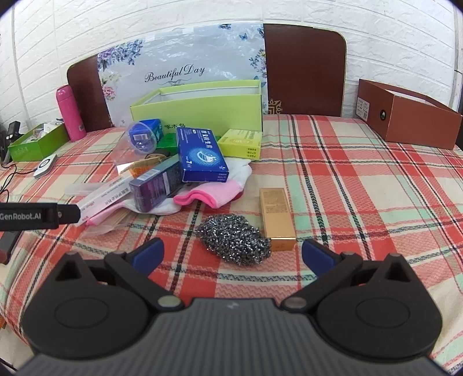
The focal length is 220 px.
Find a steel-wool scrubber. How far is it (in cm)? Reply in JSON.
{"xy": [234, 241], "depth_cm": 19.5}
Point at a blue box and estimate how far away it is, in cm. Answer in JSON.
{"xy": [201, 155], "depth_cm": 27.5}
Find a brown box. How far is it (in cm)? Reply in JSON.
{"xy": [405, 114], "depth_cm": 33.6}
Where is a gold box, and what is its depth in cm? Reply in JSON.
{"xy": [276, 217], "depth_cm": 23.1}
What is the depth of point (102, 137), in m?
0.536
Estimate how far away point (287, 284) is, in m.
0.186
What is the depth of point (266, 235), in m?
0.213
